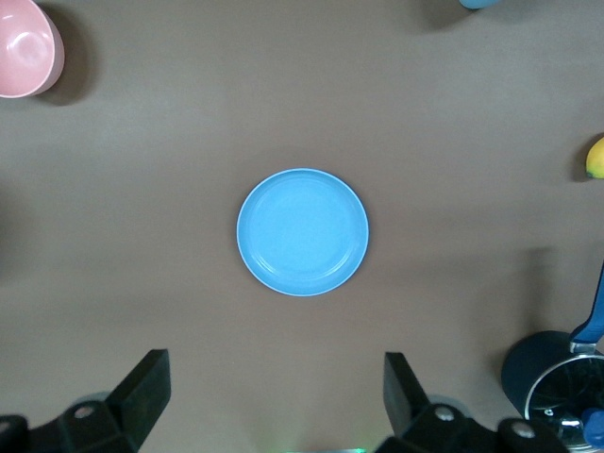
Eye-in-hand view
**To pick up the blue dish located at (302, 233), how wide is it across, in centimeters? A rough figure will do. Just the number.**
20

